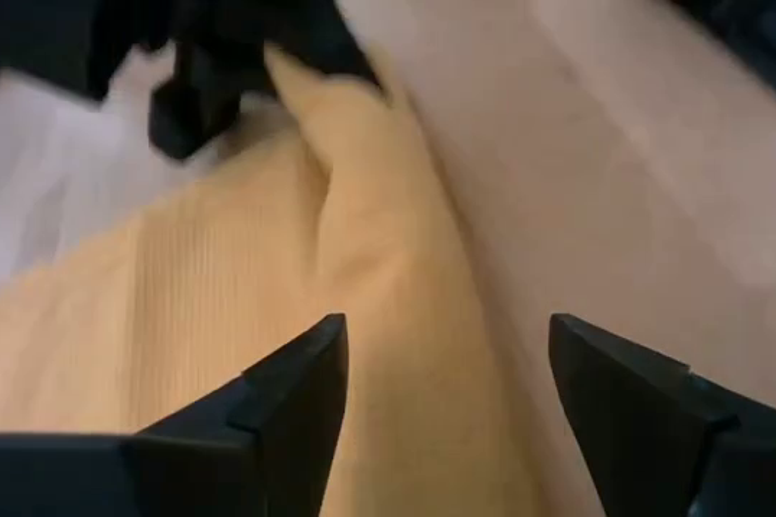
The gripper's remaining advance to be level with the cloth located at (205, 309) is 11.3 centimetres.
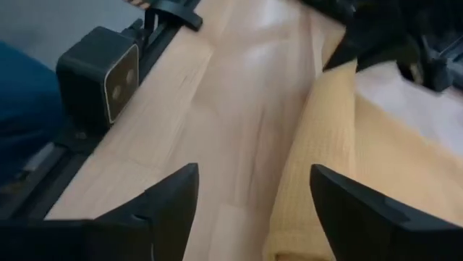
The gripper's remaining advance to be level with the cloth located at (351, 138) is 8.3 centimetres.
